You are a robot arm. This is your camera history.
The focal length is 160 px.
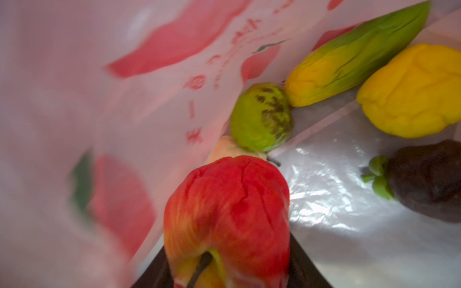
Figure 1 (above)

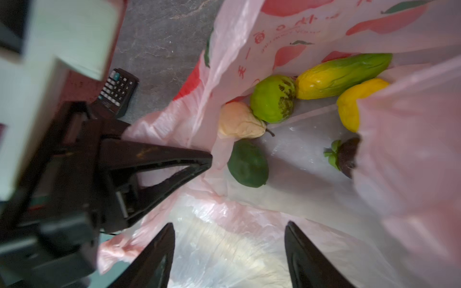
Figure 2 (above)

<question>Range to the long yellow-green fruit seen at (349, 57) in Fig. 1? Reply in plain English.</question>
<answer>I'd estimate 15.0 centimetres.</answer>
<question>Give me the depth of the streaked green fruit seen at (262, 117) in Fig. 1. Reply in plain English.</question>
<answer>The camera is 16.4 centimetres from the streaked green fruit seen at (262, 117) in Fig. 1.</answer>
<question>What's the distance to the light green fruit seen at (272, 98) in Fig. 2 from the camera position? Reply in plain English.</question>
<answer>Its depth is about 24.5 centimetres.</answer>
